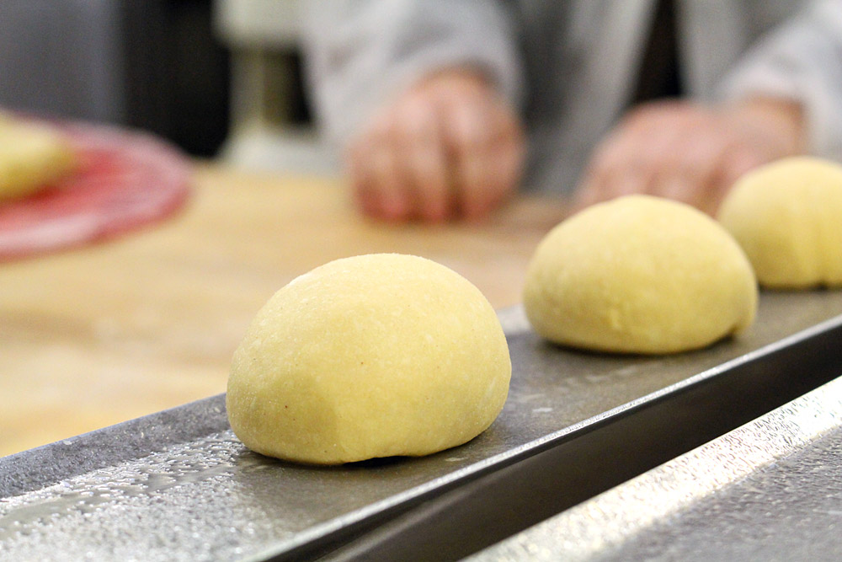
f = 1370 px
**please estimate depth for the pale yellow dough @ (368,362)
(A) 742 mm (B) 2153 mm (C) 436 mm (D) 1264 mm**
(C) 436 mm

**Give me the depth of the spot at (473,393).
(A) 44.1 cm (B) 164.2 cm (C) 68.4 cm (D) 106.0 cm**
(A) 44.1 cm

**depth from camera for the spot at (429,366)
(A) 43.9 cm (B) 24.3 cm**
(A) 43.9 cm

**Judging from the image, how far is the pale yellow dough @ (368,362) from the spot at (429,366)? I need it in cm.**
2.0 cm

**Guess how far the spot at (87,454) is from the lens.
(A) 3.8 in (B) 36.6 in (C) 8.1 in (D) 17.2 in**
(D) 17.2 in

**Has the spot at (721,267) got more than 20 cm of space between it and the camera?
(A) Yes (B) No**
(A) Yes

